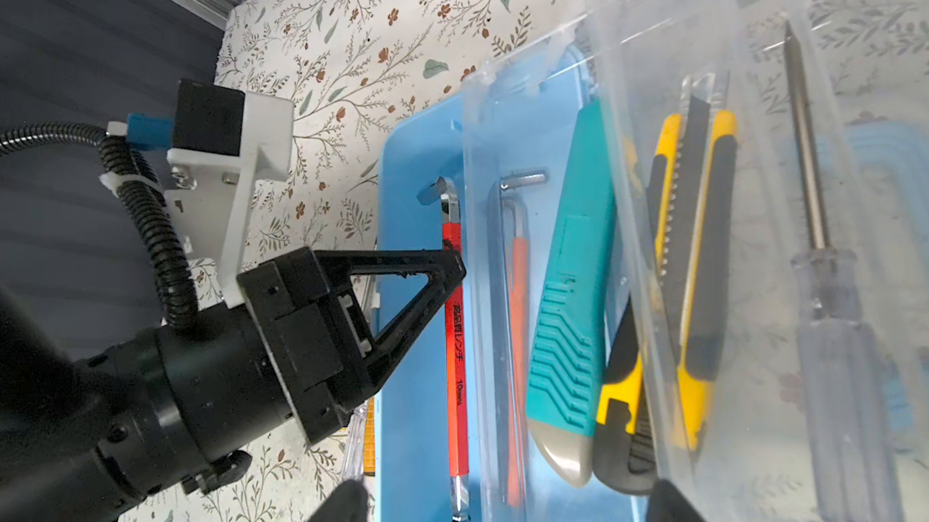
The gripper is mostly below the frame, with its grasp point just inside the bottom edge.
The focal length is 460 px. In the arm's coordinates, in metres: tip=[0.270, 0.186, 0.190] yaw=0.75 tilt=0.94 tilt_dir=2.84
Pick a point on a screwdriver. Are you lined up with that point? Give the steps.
Screwdriver: pixel (855, 475)
Where the gripper would land if lowered vertically: (636, 461)
Error right in the image ≈ 0.064 m
Error up in the image ≈ 0.004 m
Image right, in the arm's axes = (cos(yaw), sin(yaw)) = (cos(0.75), sin(0.75)) = (0.732, 0.682)
Image up, in the arm's axes = (-sin(yaw), cos(yaw)) = (-0.682, 0.732)
Move = error right × image right + error up × image up = 0.064 × (0.732, 0.682) + 0.004 × (-0.682, 0.732) = (0.044, 0.047) m
New position = tip + move = (0.270, 0.186) + (0.044, 0.047) = (0.314, 0.233) m
Distance to move = √(0.044² + 0.047²) = 0.064 m
Lined up (within 0.02 m)? 0.064 ≥ 0.02, so no
